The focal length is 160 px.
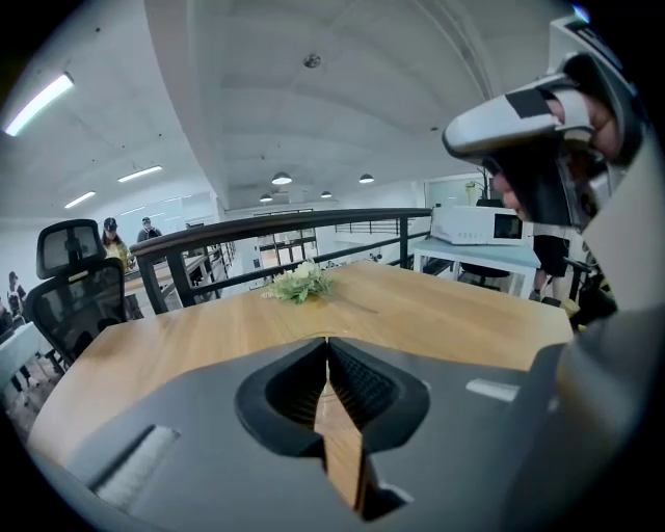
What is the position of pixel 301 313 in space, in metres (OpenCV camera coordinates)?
(-0.076, 0.129, 0.399)

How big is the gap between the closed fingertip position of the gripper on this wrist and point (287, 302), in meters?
0.381

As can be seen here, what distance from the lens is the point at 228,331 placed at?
32.8 centimetres

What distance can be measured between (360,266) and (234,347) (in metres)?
0.600

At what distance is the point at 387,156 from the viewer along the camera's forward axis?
5272 millimetres

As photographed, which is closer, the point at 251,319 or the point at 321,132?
the point at 251,319

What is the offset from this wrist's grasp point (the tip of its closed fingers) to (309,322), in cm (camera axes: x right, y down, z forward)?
(-5.9, 8.5, 24.7)

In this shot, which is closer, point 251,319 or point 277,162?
point 251,319

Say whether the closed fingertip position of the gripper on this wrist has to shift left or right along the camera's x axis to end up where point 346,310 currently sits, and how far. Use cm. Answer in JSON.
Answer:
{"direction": "right", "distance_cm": 3.3}

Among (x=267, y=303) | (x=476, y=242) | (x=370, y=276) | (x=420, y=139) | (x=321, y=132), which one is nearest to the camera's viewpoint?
(x=267, y=303)

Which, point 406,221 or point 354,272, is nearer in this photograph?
point 354,272

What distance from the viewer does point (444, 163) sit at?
3.926 m

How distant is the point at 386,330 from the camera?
296mm

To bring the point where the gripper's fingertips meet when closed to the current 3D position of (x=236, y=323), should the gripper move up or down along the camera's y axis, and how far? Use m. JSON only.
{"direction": "down", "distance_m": 0.104}

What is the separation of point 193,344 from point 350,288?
471mm

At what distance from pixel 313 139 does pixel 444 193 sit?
4.910 metres

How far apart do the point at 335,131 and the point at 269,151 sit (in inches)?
82.41

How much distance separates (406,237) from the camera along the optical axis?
45.78 inches

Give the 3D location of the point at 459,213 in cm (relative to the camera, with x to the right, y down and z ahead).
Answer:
(81.6, -32.2, 80.0)

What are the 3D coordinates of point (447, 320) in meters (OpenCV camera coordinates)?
(0.253, 0.122, 0.283)

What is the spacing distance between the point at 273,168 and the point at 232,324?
6.517 m

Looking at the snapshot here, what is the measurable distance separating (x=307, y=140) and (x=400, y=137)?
305.9 centimetres

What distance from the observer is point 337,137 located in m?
4.014

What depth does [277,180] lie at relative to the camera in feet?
11.859

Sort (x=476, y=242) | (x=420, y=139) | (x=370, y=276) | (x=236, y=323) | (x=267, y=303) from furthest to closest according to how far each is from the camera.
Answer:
(x=420, y=139)
(x=476, y=242)
(x=370, y=276)
(x=267, y=303)
(x=236, y=323)

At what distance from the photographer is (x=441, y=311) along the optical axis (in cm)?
31.8

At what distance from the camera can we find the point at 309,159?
5.131 meters
